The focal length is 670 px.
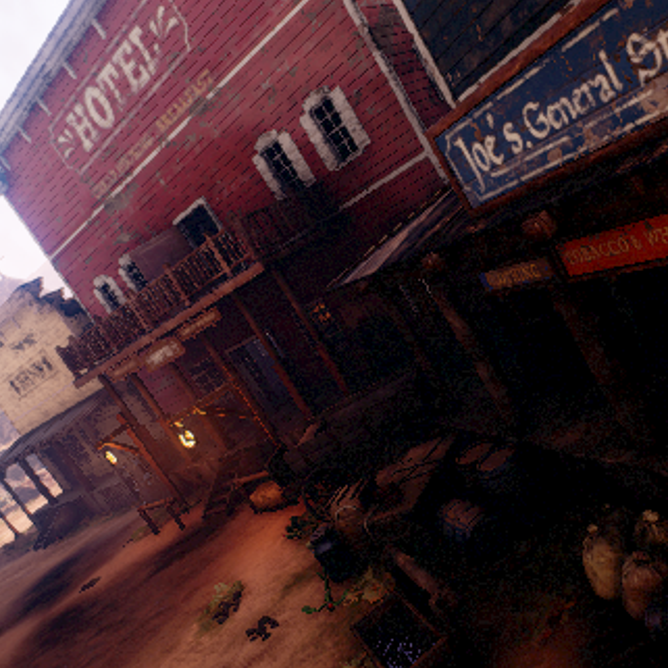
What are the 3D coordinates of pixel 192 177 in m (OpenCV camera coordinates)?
(-3.70, -4.26, 19.27)

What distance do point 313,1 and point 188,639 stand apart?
1269 centimetres

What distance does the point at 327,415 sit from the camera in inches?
529

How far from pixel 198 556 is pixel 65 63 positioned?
1399 cm

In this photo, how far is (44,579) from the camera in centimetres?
2299

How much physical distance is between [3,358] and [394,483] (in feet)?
88.0

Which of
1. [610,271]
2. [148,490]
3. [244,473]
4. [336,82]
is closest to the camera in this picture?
[610,271]

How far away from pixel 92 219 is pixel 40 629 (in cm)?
1220

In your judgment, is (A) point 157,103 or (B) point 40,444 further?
(B) point 40,444

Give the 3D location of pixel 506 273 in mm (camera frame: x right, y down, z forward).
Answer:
(1670, -575, 6178)

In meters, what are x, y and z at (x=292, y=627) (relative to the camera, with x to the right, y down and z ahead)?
(-0.53, 4.18, 9.58)

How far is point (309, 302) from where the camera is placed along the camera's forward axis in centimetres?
1878

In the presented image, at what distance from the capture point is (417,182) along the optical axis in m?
15.0

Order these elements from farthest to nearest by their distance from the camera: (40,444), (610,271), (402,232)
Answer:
(40,444)
(402,232)
(610,271)

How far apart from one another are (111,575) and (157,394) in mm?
8386

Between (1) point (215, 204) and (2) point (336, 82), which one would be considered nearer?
(2) point (336, 82)

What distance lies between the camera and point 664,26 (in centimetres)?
331

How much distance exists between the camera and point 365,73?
14.6 meters

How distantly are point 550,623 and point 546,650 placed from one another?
1.21 feet

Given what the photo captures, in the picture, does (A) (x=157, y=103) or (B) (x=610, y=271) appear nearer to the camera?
(B) (x=610, y=271)

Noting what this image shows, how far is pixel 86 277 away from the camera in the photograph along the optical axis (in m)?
24.8

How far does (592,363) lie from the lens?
19.4ft

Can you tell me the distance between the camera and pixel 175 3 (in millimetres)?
16885
